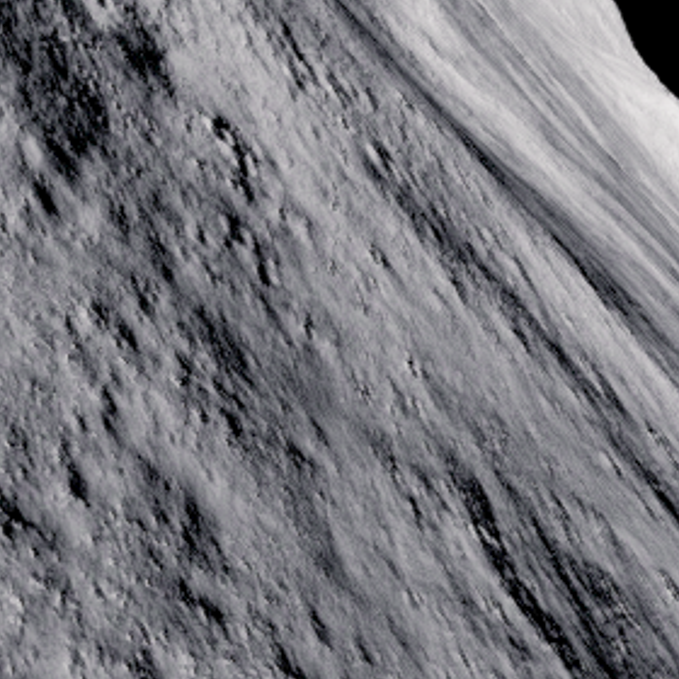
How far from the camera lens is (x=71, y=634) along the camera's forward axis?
8265mm

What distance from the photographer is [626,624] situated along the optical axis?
62.9 ft

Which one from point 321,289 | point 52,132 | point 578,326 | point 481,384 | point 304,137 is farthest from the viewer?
point 578,326

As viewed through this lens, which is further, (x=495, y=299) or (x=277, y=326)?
(x=495, y=299)

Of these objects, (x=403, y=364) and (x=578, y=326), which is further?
(x=578, y=326)

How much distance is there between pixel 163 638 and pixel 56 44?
1271cm

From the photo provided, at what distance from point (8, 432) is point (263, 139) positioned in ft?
46.9

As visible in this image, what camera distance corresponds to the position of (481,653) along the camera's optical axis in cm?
1389

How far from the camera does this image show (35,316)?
35.7 ft

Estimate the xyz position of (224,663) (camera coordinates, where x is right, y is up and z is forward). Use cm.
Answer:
(-143, -392, 960)

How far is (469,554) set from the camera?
15806mm

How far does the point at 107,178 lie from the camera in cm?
1445

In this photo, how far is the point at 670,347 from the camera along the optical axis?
5385 cm

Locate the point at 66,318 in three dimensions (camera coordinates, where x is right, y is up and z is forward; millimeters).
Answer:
(-4090, 331, 11337)

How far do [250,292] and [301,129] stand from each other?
34.5 ft

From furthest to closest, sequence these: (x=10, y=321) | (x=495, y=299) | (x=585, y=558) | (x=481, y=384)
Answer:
(x=495, y=299)
(x=481, y=384)
(x=585, y=558)
(x=10, y=321)

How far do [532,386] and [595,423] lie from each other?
4.13m

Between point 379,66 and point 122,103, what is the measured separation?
86.3ft

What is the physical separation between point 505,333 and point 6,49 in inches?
737

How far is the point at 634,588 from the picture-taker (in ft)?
69.4

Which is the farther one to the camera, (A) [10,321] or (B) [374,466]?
(B) [374,466]

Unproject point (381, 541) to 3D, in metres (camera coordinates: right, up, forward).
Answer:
(0.72, -3.53, 13.98)

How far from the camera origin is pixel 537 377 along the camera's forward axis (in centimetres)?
2712
